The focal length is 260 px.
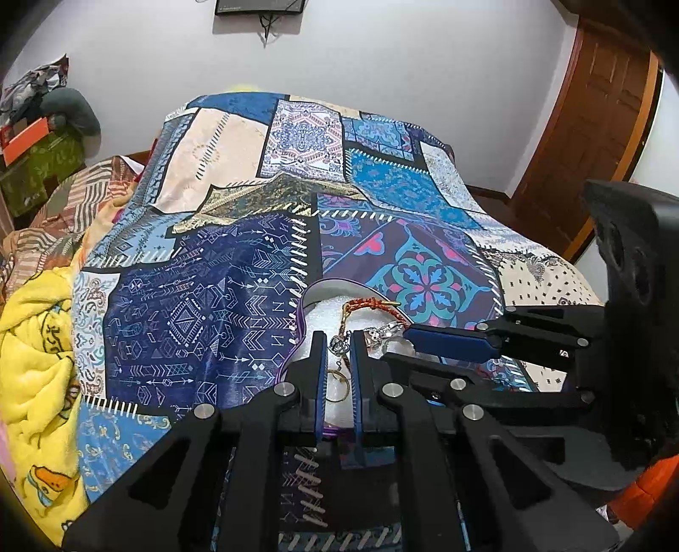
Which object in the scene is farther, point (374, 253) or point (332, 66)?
point (332, 66)

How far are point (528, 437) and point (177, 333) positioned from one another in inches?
8.13

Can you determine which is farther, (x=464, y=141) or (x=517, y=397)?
(x=464, y=141)

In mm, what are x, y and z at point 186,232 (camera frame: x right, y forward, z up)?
(-158, 232, 42)

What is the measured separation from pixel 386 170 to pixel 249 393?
52.4cm

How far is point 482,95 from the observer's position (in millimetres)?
1186

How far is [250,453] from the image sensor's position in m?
0.05

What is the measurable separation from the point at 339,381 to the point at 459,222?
399 millimetres

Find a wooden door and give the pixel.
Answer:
[594, 127]

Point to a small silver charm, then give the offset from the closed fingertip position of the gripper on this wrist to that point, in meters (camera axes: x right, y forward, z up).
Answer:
(338,343), offset (-0.001, 0.024, -0.008)

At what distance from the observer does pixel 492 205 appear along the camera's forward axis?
71.28 inches

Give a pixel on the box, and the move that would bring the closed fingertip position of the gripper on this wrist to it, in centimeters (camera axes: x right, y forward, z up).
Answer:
(304, 306), offset (-2.4, 3.9, 1.3)

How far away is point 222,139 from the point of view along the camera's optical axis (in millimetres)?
418

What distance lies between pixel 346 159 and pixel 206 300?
441mm

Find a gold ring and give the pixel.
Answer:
[337, 384]

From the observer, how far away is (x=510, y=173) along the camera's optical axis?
173.3 centimetres

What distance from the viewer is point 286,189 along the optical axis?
32.0 centimetres

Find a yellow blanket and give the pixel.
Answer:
[38, 360]

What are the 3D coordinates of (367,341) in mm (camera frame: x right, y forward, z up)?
(17, 155, -41)

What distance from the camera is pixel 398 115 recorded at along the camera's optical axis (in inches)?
49.61

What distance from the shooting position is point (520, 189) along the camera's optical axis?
1701 mm

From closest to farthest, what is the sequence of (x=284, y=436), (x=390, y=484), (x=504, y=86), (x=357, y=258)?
1. (x=284, y=436)
2. (x=390, y=484)
3. (x=357, y=258)
4. (x=504, y=86)
